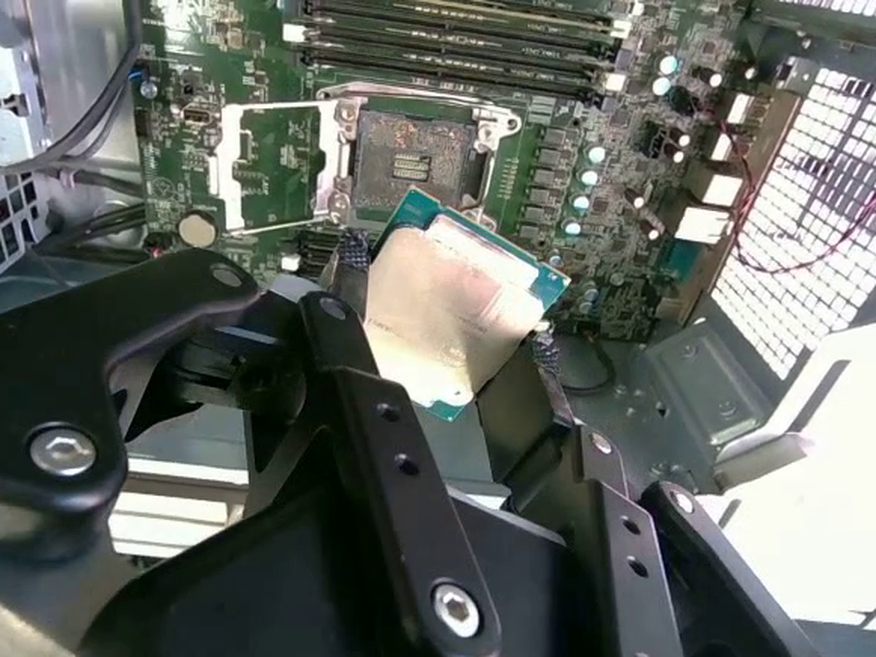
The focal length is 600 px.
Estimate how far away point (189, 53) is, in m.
0.285
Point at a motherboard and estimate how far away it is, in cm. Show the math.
Pixel: (549, 119)
Edge pixels: (143, 170), (716, 170)
Size in the image = 716 - 143 = 573 px
Physical size ≈ 29.3 cm
Depth = focal length * physical size / size in the image = 600 * 29.3 / 573 = 30.7 cm
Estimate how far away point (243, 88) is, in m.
0.293
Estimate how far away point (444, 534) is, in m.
0.070
